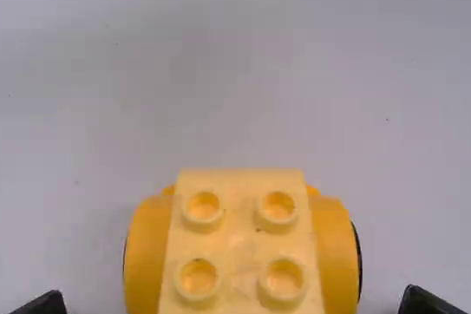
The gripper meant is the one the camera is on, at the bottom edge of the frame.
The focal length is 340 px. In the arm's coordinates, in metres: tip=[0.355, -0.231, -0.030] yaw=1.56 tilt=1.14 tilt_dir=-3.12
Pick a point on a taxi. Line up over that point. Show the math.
Taxi: at (241, 267)
Going straight down, the gripper lands at: (232, 307)
Error right in the picture ≈ 0.004 m
Error up in the picture ≈ -0.003 m
Picture right, in the arm's axes = (cos(yaw), sin(yaw)) = (cos(1.56), sin(1.56)) = (0.011, 1.000)
Picture up, in the arm's axes = (-sin(yaw), cos(yaw)) = (-1.000, 0.011)
Move = error right · picture right + error up · picture up = 0.004 · (0.011, 1.000) + (-0.003) · (-1.000, 0.011) = (0.003, 0.004) m
Target = tip + move = (0.355, -0.231) + (0.003, 0.004) = (0.358, -0.227) m
Distance to move = √(0.003² + 0.004²) = 0.005 m
Lined up to begin with (within 0.02 m)? 0.005 < 0.02, so yes
